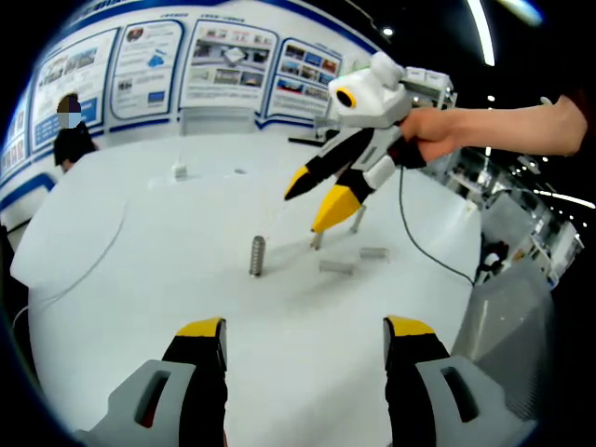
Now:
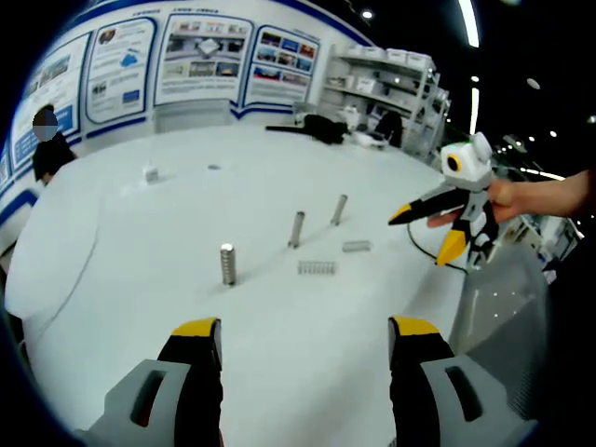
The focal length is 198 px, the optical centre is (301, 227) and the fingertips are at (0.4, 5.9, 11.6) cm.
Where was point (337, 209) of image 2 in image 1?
[357, 218]
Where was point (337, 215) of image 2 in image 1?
[356, 224]
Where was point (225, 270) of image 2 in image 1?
[254, 260]
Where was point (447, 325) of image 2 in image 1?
[453, 332]
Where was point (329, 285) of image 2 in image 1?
[346, 285]
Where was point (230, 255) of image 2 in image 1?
[261, 246]
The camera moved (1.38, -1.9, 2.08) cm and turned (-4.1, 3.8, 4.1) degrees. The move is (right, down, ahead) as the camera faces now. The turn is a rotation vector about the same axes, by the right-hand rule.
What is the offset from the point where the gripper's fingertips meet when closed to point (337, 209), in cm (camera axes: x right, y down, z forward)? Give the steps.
Same point in image 1: (357, 218)
Lens distortion: small
Corrected for the turn = (357, 218) rotated by (4.1, -3.8, -4.1) degrees = (342, 201)
Disparity in y = 201 − 209 = -8 px, too small to triangulate
Depth ≈ 34.0 cm
Right of the camera ≈ 6.3 cm
Down from the camera ≈ -3.3 cm
From the fingertips = (right, down, depth) − fingertips = (6.3, -3.3, 34.0) − (0.4, 5.9, 11.6) = (5.9, -9.2, 22.4) cm
Between the fingers? no
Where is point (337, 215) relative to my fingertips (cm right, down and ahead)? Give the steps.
Same point in image 1: (356, 224)
Lens distortion: small
Corrected for the turn = (356, 224) rotated by (4.1, -3.8, -4.1) degrees = (341, 207)
Disparity in y = 207 − 215 = -8 px, too small to triangulate
Depth ≈ 34.6 cm
Right of the camera ≈ 6.4 cm
Down from the camera ≈ -2.2 cm
From the fingertips = (right, down, depth) − fingertips = (6.4, -2.2, 34.6) − (0.4, 5.9, 11.6) = (6.0, -8.1, 23.0) cm
Between the fingers? no
